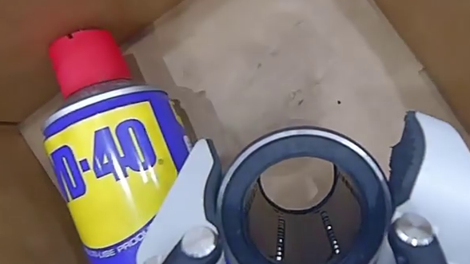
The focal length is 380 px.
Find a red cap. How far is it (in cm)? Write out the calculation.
Location: (84, 58)
Edges: (53, 69), (119, 49)
Apparent span = √((119 − 53)² + (69 − 49)²) = 69 px
True span ≈ 3.3 cm
Distance = focal length × true span / apparent span = 380 × 3.3 / 69 = 18.2 cm
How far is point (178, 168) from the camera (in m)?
0.175
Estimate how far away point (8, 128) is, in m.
0.215
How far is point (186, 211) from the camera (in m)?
0.102
